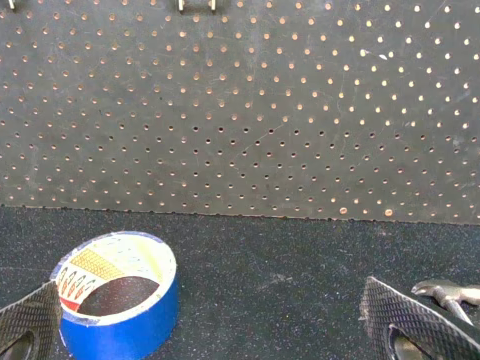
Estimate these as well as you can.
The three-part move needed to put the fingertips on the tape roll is 6 centimeters to the left, 11 centimeters down and 7 centimeters forward.
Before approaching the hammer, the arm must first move 19 centimeters to the right and 13 centimeters down.
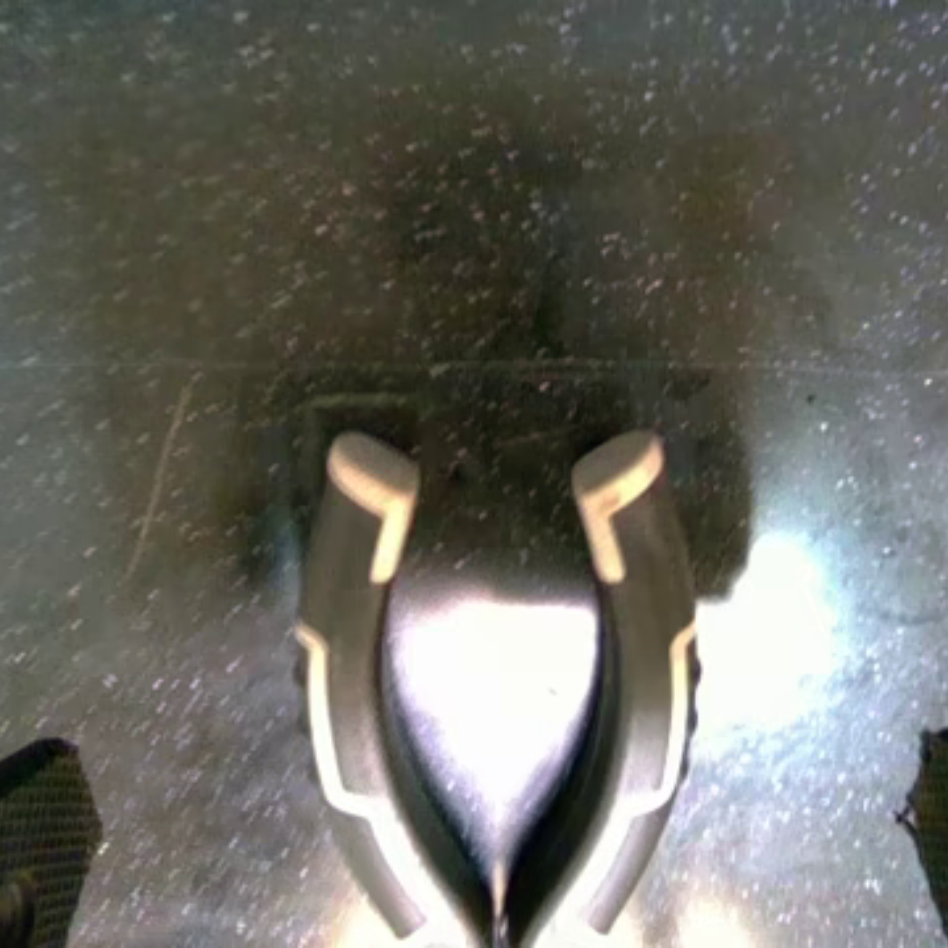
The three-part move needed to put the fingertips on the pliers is 1 centimeter to the right, 4 centimeters down and 2 centimeters forward.
